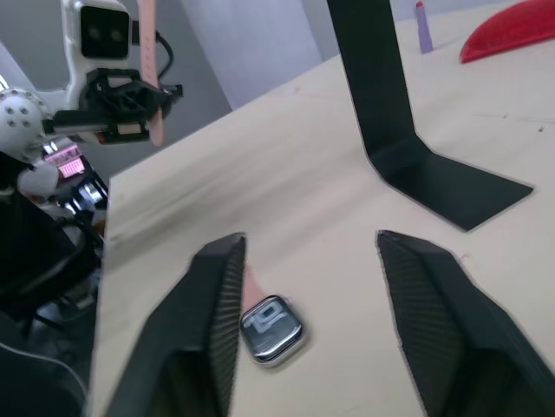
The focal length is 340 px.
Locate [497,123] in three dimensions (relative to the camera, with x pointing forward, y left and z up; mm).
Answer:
(300, -197, 75)

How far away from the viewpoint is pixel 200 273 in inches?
2.83

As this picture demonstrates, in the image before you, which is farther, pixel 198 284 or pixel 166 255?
pixel 166 255

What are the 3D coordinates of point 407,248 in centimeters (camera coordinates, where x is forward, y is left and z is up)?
(8.0, -3.1, -1.0)

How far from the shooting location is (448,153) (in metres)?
0.29

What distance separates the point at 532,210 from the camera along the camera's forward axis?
0.672 feet

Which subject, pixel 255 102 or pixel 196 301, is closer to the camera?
pixel 196 301

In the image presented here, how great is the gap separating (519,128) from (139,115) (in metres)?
0.31

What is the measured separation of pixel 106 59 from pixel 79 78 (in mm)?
27

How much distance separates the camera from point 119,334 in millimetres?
265

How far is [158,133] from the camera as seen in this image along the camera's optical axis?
0.26 metres

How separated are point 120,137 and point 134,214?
204 millimetres

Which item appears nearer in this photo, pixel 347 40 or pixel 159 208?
pixel 347 40

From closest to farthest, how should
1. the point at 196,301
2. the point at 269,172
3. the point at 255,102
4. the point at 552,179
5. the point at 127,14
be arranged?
the point at 196,301 → the point at 552,179 → the point at 127,14 → the point at 269,172 → the point at 255,102

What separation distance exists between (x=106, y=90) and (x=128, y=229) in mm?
208

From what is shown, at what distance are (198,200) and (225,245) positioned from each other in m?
0.35

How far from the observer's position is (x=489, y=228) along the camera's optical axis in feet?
0.68

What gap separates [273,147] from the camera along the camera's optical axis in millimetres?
468

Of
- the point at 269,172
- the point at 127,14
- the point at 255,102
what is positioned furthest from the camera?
the point at 255,102

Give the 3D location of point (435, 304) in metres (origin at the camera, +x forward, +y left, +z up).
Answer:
(0.066, -0.031, -0.019)

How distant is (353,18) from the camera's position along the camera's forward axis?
0.24 meters

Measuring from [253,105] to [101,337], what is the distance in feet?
1.83

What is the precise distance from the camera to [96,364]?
0.808 ft
